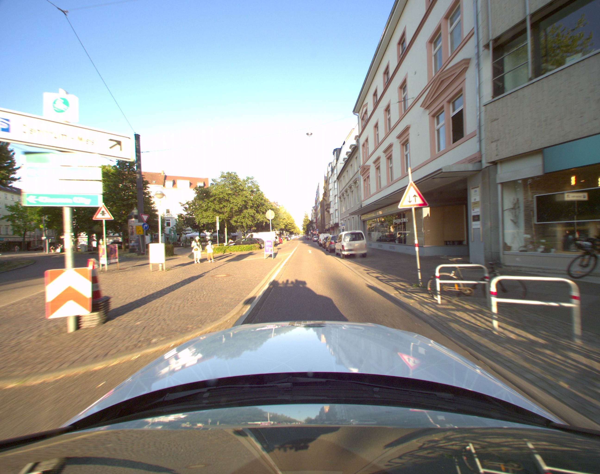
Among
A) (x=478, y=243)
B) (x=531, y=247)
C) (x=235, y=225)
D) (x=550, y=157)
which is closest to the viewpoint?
(x=550, y=157)

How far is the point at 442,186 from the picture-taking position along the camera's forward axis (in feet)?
35.4

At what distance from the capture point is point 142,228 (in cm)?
1959

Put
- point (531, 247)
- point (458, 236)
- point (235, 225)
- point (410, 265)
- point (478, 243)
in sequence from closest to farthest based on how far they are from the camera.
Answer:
point (531, 247) < point (478, 243) < point (410, 265) < point (458, 236) < point (235, 225)

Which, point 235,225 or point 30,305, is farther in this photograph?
point 235,225

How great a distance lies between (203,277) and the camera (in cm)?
851

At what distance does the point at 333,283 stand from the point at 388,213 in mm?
12108

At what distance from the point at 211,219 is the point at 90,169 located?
72.2 ft

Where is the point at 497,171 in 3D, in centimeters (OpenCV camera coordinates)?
(659, -214, 765)

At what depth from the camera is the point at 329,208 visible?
55514mm

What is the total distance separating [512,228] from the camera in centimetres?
776

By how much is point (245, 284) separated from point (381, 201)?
1186 cm

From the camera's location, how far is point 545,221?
22.0ft

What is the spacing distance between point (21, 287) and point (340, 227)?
37.2 metres

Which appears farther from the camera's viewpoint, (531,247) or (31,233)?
(31,233)

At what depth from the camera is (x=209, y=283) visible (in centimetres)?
751

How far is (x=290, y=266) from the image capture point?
1150 cm

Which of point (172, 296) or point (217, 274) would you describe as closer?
point (172, 296)

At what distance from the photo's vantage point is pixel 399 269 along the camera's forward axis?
30.9 feet

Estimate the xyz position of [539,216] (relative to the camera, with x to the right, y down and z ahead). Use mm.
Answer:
(7196, -591, 6882)

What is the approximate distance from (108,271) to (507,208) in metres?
16.8

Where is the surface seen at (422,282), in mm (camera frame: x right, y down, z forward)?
(3567, 1399, 6779)

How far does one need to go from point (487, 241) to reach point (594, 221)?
251cm
